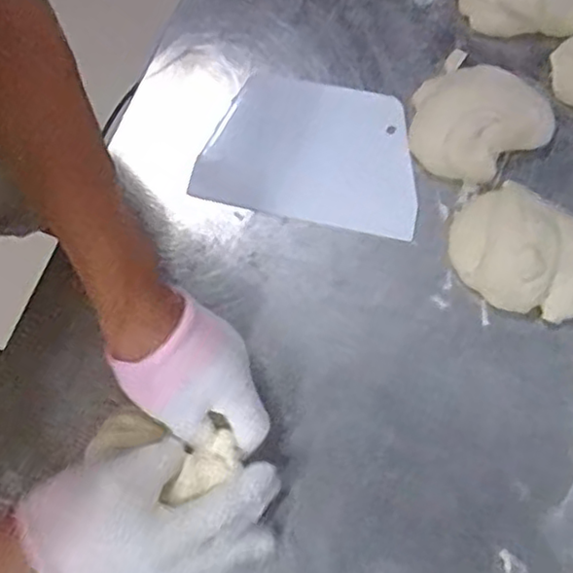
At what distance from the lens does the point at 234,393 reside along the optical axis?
0.472 meters

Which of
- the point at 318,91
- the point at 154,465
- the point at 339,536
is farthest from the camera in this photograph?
the point at 318,91

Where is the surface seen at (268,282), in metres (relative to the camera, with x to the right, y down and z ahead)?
(-0.016, -0.007, 0.552)

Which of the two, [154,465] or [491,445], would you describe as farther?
[491,445]

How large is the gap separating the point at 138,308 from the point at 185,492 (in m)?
0.123

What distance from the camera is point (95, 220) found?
43.1 centimetres

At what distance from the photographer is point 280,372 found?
21.27 inches

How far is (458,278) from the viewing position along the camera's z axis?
1.809 feet

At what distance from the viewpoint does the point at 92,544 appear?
16.26 inches

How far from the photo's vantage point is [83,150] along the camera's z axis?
1.374 ft

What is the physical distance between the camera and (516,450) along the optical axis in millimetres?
527

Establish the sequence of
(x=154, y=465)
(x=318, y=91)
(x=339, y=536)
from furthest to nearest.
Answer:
(x=318, y=91) > (x=339, y=536) > (x=154, y=465)

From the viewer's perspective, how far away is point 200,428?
1.553 ft

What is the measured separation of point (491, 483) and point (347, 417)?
4.57 inches

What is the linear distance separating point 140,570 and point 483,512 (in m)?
0.250

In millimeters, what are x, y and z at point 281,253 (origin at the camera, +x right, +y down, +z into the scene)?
(-5, -31, 558)

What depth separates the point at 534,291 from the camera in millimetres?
532

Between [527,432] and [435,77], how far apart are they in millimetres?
302

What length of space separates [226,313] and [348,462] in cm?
14.8

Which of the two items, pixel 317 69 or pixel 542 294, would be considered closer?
pixel 542 294

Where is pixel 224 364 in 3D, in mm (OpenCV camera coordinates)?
(-43, 50, 471)

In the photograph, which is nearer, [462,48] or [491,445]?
[491,445]

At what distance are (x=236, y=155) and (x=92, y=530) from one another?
32.2 centimetres
